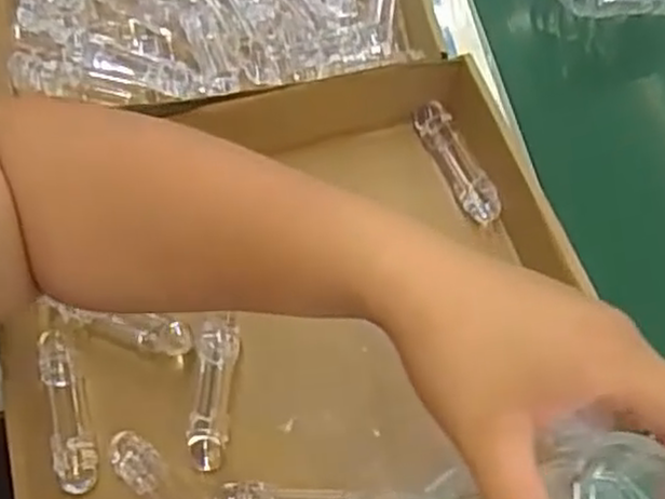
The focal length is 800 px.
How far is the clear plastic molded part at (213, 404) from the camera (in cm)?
45.7
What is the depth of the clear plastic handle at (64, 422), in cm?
44.6
